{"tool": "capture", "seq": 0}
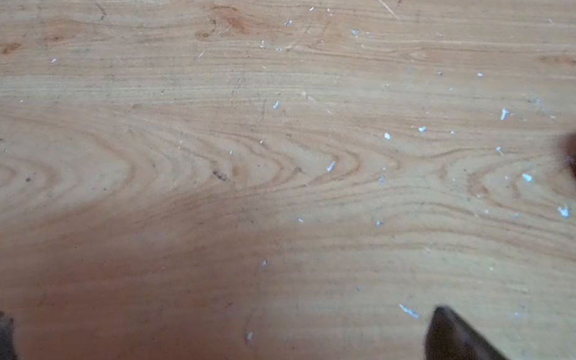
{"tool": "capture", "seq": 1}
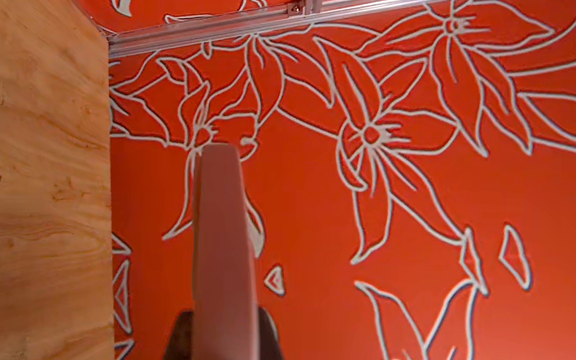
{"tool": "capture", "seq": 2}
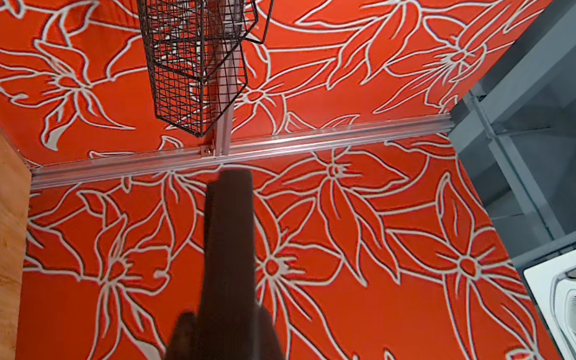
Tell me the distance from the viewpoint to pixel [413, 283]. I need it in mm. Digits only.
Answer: 909
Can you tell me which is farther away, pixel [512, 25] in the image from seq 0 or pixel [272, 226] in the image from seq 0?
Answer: pixel [512, 25] in the image from seq 0
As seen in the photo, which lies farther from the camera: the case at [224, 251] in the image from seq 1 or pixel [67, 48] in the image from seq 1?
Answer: pixel [67, 48] in the image from seq 1
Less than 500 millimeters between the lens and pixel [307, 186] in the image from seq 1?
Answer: No.
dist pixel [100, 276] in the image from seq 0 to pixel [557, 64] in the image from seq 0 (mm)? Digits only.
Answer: 254
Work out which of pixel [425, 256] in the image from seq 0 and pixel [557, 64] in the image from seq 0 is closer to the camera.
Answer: pixel [425, 256] in the image from seq 0
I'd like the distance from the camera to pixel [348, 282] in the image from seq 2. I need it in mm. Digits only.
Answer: 886
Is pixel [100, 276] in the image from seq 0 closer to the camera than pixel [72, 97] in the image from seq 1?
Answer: Yes.
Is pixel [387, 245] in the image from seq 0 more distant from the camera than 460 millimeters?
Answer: No.
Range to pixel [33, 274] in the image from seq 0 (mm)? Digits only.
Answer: 149
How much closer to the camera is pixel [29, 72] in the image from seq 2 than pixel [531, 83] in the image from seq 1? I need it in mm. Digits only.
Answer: 212
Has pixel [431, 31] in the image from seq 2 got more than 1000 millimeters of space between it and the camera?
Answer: No.
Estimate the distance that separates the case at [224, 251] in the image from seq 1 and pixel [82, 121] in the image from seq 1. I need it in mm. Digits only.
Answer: 580
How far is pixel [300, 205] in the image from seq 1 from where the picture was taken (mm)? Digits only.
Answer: 752
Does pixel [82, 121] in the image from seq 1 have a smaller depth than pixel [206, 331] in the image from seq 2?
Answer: No.
